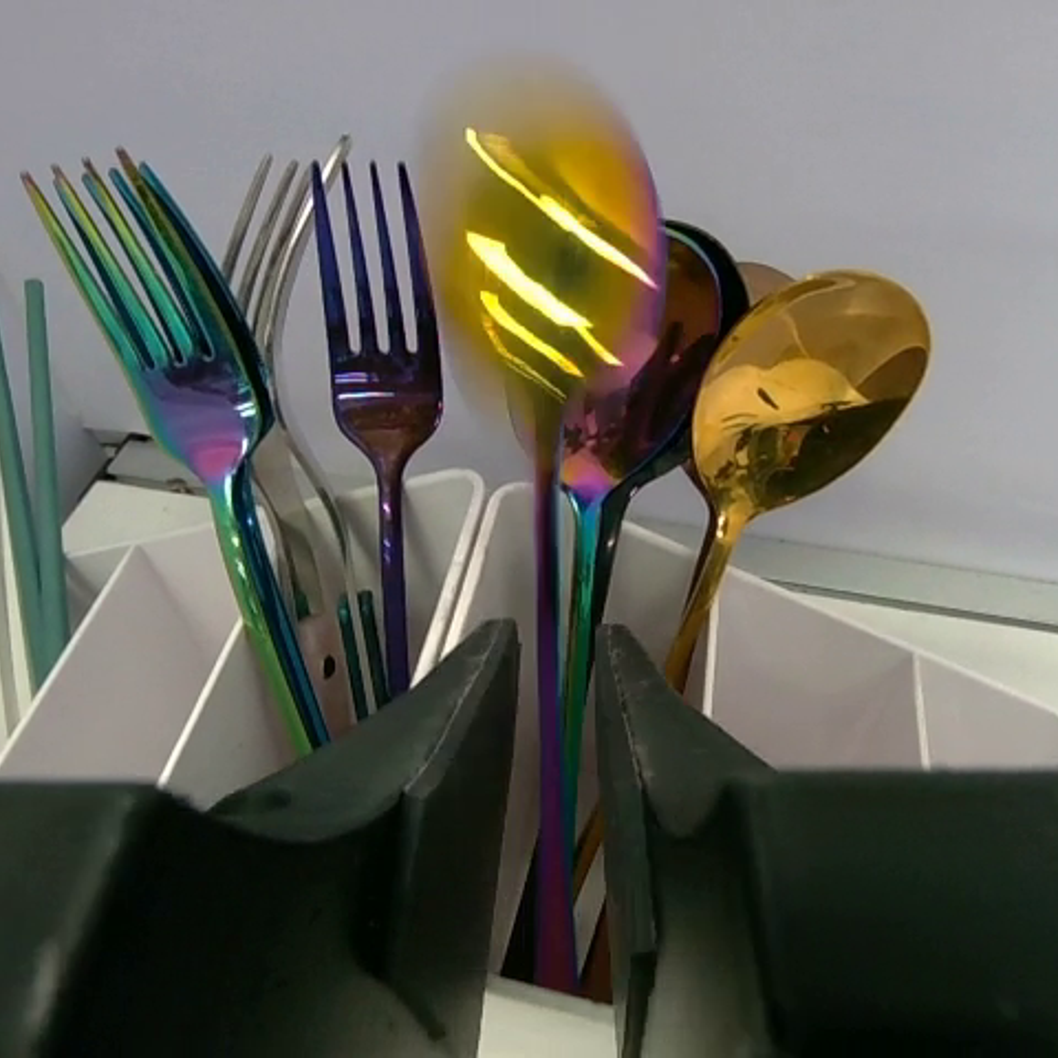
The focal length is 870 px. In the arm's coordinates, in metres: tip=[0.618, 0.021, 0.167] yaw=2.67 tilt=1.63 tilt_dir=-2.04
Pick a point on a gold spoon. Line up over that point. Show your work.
Gold spoon: pixel (812, 386)
Going straight down, the gripper lands at: (554, 784)
Gap right in the image ~ 0.045 m
Gap up in the image ~ 0.035 m
Image right, in the arm's axes = (cos(yaw), sin(yaw)) = (cos(2.67), sin(2.67)) = (-0.891, 0.454)
Image up, in the arm's axes = (-sin(yaw), cos(yaw)) = (-0.454, -0.891)
Move = gap right * image right + gap up * image up = 0.045 * (-0.891, 0.454) + 0.035 * (-0.454, -0.891) = (-0.056, -0.011) m
New position = tip + move = (0.618, 0.021) + (-0.056, -0.011) = (0.562, 0.010) m
Distance to move = sqrt((-0.056)**2 + (-0.011)**2) = 0.057 m
Lined up already (within 0.02 m)? 0.057 >= 0.02, so no
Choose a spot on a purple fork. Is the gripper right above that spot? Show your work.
Purple fork: pixel (380, 353)
Going straight down, the gripper lands at: (554, 784)
Gap right in the image ~ -0.039 m
Gap up in the image ~ 0.063 m
Image right, in the arm's axes = (cos(yaw), sin(yaw)) = (cos(2.67), sin(2.67)) = (-0.891, 0.454)
Image up, in the arm's axes = (-sin(yaw), cos(yaw)) = (-0.454, -0.891)
Move = gap right * image right + gap up * image up = -0.039 * (-0.891, 0.454) + 0.063 * (-0.454, -0.891) = (0.006, -0.074) m
New position = tip + move = (0.618, 0.021) + (0.006, -0.074) = (0.624, -0.053) m
Distance to move = sqrt(0.006**2 + (-0.074)**2) = 0.074 m
Lined up (within 0.02 m)? 0.074 >= 0.02, so no
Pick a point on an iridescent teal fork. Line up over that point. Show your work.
Iridescent teal fork: pixel (188, 375)
Going straight down, the gripper lands at: (554, 784)
Gap right in the image ~ -0.073 m
Gap up in the image ~ 0.049 m
Image right, in the arm's axes = (cos(yaw), sin(yaw)) = (cos(2.67), sin(2.67)) = (-0.891, 0.454)
Image up, in the arm's axes = (-sin(yaw), cos(yaw)) = (-0.454, -0.891)
Move = gap right * image right + gap up * image up = -0.073 * (-0.891, 0.454) + 0.049 * (-0.454, -0.891) = (0.043, -0.077) m
New position = tip + move = (0.618, 0.021) + (0.043, -0.077) = (0.661, -0.056) m
Distance to move = sqrt(0.043**2 + (-0.077)**2) = 0.088 m
Lined up already (within 0.02 m)? 0.088 >= 0.02, so no
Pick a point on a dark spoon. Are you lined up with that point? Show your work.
Dark spoon: pixel (695, 265)
Going straight down, the gripper lands at: (554, 784)
Gap right in the image ~ 0.023 m
Gap up in the image ~ 0.049 m
Image right, in the arm's axes = (cos(yaw), sin(yaw)) = (cos(2.67), sin(2.67)) = (-0.891, 0.454)
Image up, in the arm's axes = (-sin(yaw), cos(yaw)) = (-0.454, -0.891)
Move = gap right * image right + gap up * image up = 0.023 * (-0.891, 0.454) + 0.049 * (-0.454, -0.891) = (-0.043, -0.033) m
New position = tip + move = (0.618, 0.021) + (-0.043, -0.033) = (0.575, -0.012) m
Distance to move = sqrt((-0.043)**2 + (-0.033)**2) = 0.054 m
Lined up (within 0.02 m)? 0.054 >= 0.02, so no
